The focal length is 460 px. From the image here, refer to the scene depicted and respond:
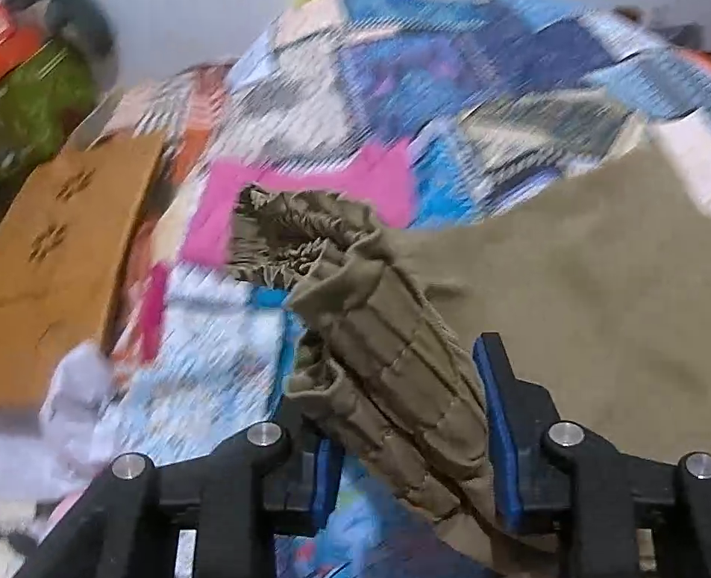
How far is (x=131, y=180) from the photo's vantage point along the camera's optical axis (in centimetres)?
63.2

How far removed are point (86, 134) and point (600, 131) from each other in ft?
3.18

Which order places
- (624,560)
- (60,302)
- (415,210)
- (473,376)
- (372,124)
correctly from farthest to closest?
(372,124), (60,302), (415,210), (473,376), (624,560)

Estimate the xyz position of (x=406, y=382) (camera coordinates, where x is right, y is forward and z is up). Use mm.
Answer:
(10, 92, -19)

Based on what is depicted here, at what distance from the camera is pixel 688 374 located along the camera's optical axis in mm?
192

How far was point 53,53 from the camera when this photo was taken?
3.650 ft

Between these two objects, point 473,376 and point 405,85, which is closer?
point 473,376

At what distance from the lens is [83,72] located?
1.30m

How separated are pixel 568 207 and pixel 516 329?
0.12 meters

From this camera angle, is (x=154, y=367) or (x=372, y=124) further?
(x=372, y=124)

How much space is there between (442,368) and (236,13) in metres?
1.58

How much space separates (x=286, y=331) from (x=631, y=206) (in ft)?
1.00

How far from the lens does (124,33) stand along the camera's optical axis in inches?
50.76

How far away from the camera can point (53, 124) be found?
113.9cm

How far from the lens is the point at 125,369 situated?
0.44 meters

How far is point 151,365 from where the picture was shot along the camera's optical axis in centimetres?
36.1

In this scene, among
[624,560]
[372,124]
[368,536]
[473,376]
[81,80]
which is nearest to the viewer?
[624,560]

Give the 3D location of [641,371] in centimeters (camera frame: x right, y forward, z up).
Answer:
(14.5, 20.1, -4.7)

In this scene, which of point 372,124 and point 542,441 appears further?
point 372,124

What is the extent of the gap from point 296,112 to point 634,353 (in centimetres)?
53.4

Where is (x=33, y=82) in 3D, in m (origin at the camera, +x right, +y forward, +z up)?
(-1.003, 1.031, 0.567)

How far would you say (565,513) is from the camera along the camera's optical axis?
6.2cm
